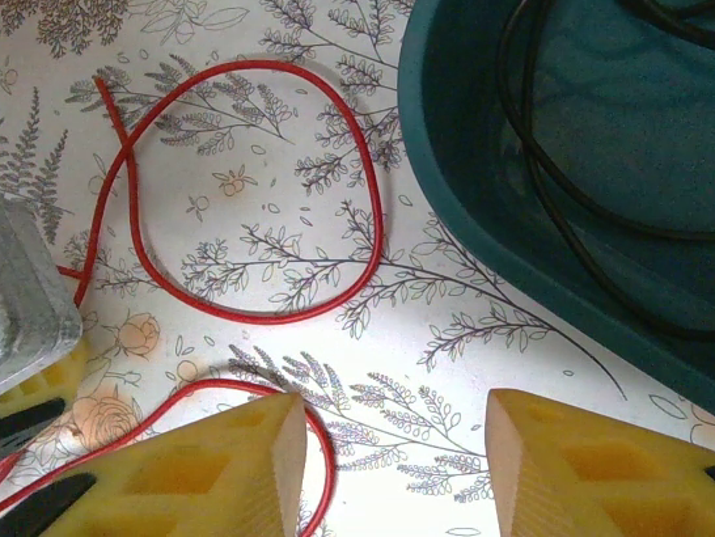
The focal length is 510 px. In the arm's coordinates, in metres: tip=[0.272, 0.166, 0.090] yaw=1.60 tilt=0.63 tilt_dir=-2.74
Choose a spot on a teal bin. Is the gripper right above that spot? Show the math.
Teal bin: pixel (452, 170)
Going straight down, the gripper lands at: (456, 363)
Offset right in the picture ≈ 0.009 m
Offset up in the picture ≈ 0.050 m
Picture right, in the arm's axes = (cos(yaw), sin(yaw)) = (cos(1.60), sin(1.60)) = (-0.029, 1.000)
Picture up, in the arm's axes = (-sin(yaw), cos(yaw)) = (-1.000, -0.029)
Move = offset right · picture right + offset up · picture up = 0.009 · (-0.029, 1.000) + 0.050 · (-1.000, -0.029) = (-0.050, 0.008) m
New position = tip + move = (0.272, 0.166) + (-0.050, 0.008) = (0.222, 0.174) m
Length of the move = √((-0.050)² + 0.008²) = 0.051 m
Lined up (within 0.02 m)? 0.051 ≥ 0.02, so no
